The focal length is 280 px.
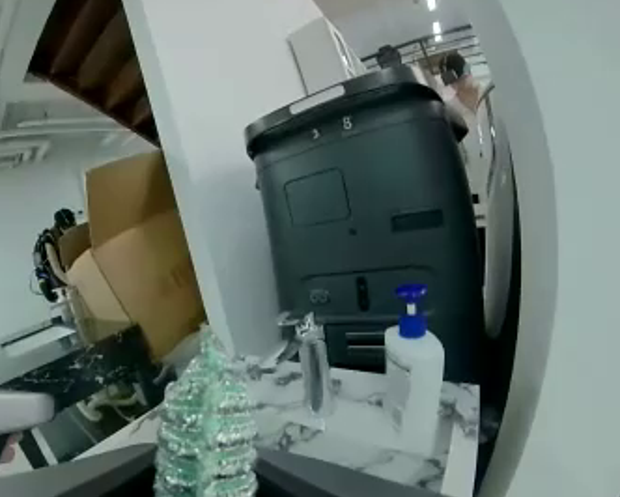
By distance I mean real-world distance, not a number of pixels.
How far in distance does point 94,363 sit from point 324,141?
0.86 metres

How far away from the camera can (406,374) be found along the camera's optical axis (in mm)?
307

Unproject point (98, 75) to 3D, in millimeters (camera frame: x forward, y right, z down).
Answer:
(1687, -1490, -1469)

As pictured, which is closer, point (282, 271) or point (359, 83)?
point (359, 83)

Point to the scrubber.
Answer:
[206,419]

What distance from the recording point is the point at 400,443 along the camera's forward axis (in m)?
0.32

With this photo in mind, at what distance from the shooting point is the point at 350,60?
1837mm

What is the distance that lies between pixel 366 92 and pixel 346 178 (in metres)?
0.19

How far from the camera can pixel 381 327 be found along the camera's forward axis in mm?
721

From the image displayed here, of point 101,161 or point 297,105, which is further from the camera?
point 101,161

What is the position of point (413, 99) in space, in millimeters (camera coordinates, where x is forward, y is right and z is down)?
(642, 242, -328)

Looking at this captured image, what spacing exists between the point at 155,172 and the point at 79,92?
6.061 feet

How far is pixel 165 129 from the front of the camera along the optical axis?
2.667 ft

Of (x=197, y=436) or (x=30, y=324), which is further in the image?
(x=30, y=324)

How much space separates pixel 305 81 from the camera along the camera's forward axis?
175.8cm

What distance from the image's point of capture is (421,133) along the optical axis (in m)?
0.65

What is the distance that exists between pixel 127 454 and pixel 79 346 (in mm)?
806

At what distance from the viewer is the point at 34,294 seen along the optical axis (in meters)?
1.94
